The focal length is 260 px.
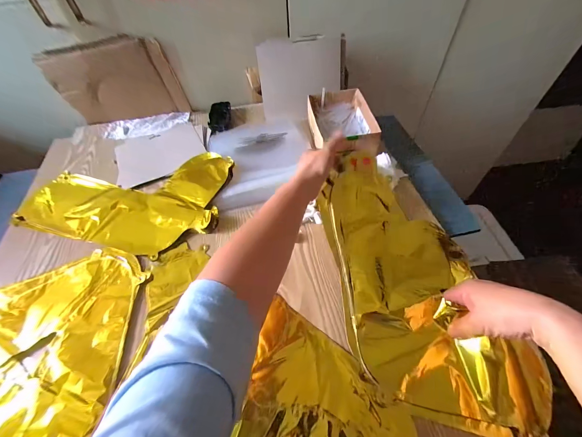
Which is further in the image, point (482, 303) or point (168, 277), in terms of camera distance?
point (168, 277)

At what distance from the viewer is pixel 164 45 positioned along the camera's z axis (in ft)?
2.091

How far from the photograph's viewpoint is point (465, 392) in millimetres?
310

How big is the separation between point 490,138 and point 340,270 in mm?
927

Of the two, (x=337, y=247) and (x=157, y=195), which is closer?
(x=337, y=247)

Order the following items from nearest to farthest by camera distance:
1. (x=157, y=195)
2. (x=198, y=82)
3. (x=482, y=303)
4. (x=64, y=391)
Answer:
(x=482, y=303) → (x=64, y=391) → (x=157, y=195) → (x=198, y=82)

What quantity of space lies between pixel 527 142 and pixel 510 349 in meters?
0.909

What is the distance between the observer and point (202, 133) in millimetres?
667

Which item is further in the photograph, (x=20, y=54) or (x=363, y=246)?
(x=20, y=54)

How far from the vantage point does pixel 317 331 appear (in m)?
0.367

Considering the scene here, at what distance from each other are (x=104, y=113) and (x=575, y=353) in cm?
98.6

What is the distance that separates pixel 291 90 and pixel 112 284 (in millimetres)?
588

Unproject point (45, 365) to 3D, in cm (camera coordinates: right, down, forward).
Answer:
(-34.2, 20.4, 36.0)

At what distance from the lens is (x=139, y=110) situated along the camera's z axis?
0.724 metres

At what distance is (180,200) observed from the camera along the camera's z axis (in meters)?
0.517

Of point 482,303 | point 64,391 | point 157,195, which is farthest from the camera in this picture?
point 157,195

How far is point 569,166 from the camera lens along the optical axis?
0.842m

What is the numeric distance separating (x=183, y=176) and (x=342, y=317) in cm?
42.7

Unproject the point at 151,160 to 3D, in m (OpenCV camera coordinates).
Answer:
(-0.349, -0.144, 0.648)

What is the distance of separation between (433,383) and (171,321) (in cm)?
31.5

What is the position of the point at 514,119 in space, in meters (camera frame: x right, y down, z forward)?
(0.768, -0.340, 0.889)

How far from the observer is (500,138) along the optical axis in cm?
93.4

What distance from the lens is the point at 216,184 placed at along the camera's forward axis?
521 mm
